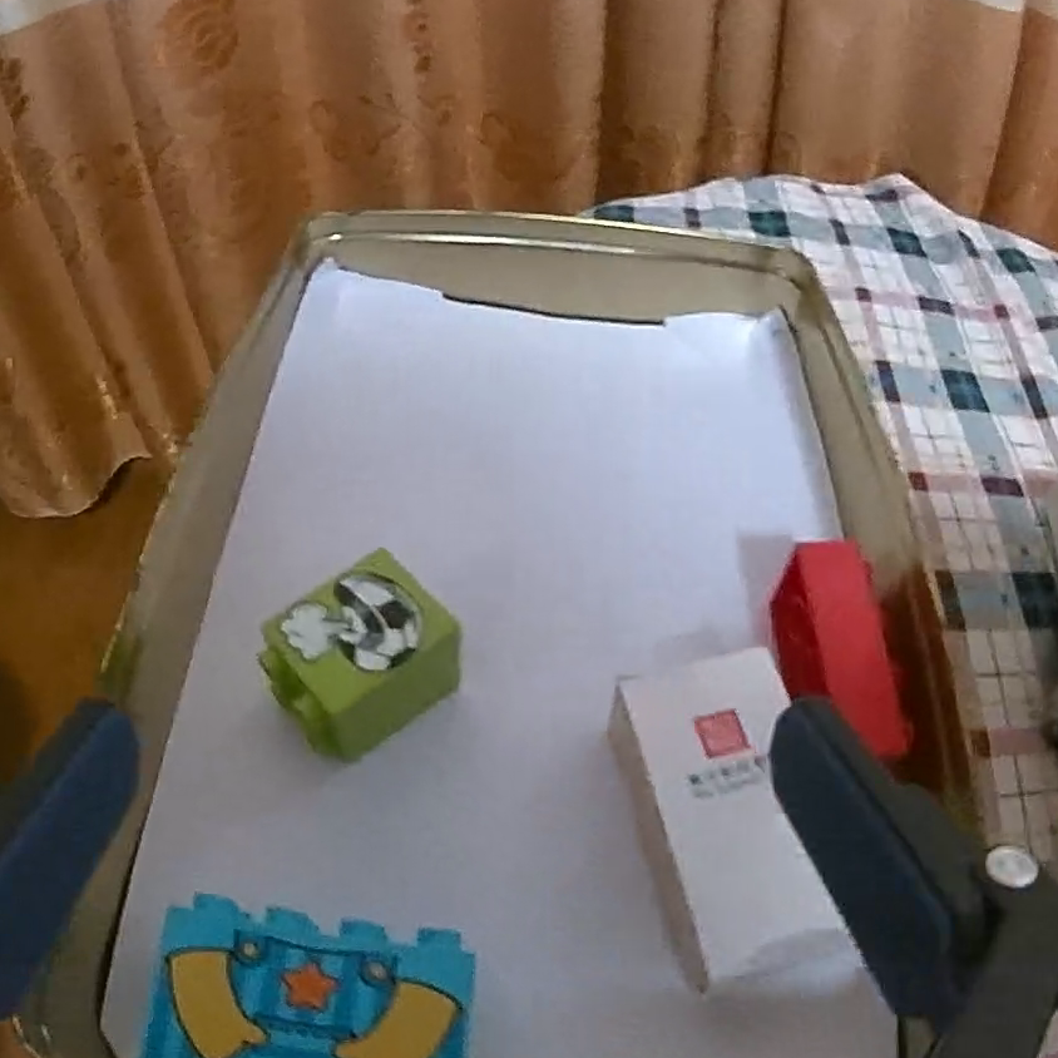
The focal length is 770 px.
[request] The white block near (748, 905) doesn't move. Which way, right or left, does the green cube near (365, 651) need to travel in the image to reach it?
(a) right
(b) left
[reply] (a)
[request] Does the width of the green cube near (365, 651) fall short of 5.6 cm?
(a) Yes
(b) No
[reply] (a)
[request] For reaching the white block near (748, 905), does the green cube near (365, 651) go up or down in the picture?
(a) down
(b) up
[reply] (a)
